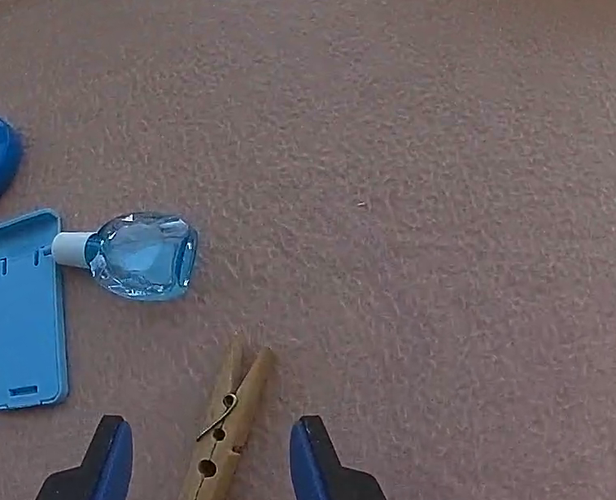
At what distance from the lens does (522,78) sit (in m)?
0.188

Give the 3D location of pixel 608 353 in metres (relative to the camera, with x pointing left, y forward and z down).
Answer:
(-0.105, 0.148, 0.031)

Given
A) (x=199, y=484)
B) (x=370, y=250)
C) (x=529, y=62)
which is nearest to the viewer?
(x=199, y=484)

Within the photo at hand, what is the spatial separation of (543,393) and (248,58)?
0.561 ft

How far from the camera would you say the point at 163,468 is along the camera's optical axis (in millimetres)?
148

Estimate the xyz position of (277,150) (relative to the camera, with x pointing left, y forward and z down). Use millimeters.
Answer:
(11, 185, -37)

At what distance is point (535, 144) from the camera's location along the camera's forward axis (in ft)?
0.579

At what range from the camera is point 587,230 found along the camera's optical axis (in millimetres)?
163

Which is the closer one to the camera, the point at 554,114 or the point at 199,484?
the point at 199,484

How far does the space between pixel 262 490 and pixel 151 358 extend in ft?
0.191

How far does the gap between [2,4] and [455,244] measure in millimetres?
298

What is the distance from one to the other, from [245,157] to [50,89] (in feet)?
0.369

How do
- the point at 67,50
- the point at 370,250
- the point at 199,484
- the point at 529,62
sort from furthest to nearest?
the point at 67,50 → the point at 529,62 → the point at 370,250 → the point at 199,484

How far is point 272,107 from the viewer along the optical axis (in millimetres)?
193

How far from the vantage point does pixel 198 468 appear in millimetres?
143

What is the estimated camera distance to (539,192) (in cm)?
17.0

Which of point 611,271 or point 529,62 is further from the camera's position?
point 529,62

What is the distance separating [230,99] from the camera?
0.644 ft

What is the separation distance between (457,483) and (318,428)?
64mm

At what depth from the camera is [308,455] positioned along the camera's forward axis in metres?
0.098

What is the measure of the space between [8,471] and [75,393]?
4.3 centimetres

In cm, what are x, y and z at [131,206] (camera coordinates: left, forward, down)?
(6.7, 18.4, -1.8)
